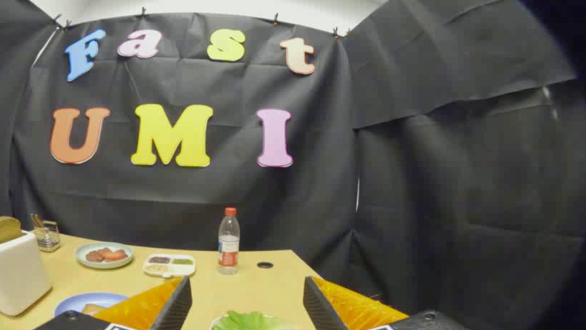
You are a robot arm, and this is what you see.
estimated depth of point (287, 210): 109.7 centimeters
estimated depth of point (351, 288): 102.3 centimeters
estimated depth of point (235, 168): 101.4 centimeters
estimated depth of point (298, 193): 111.6 centimeters
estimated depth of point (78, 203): 68.8 centimeters
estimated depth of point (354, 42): 112.5 centimeters
